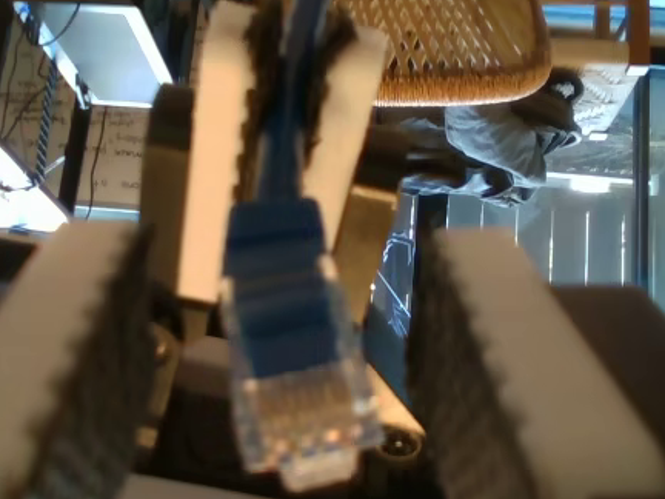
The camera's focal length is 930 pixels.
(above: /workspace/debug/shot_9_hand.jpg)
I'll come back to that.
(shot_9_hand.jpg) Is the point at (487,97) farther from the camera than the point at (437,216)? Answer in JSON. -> {"result": false}
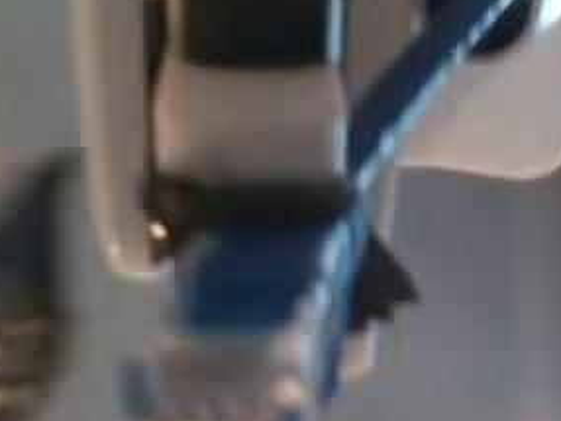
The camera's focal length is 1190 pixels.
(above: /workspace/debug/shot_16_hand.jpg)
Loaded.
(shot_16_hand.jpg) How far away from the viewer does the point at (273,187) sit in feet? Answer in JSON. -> {"result_ft": 0.4}
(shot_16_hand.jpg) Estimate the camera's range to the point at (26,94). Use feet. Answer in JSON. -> {"result_ft": 6.5}
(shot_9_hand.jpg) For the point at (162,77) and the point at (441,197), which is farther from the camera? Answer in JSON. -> {"result": "point at (441,197)"}
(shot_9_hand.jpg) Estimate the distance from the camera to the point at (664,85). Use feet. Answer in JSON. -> {"result_ft": 9.4}
